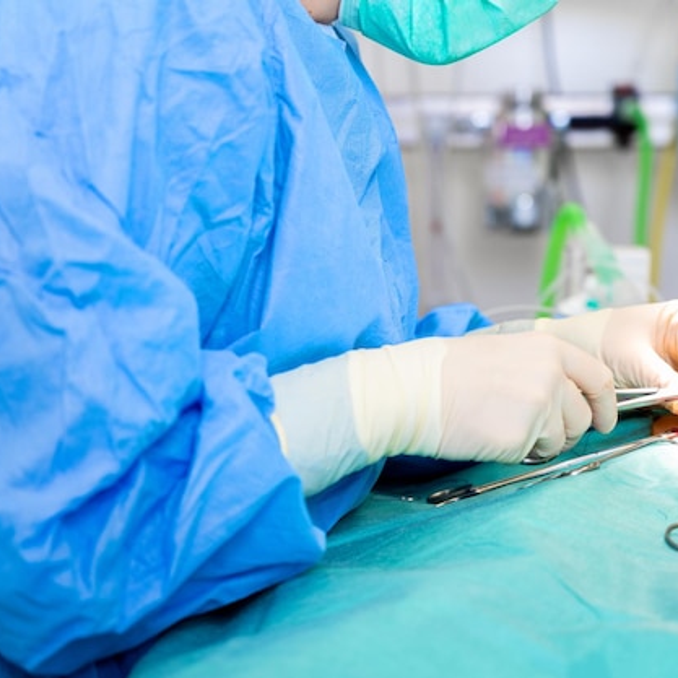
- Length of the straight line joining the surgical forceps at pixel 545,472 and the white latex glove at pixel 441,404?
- 12.5 cm
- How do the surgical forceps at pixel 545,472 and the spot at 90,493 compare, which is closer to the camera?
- The spot at 90,493
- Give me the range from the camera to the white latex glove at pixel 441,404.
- 96.6 cm
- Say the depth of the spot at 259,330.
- 95.3 cm
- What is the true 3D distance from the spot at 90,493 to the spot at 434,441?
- 22.9 cm
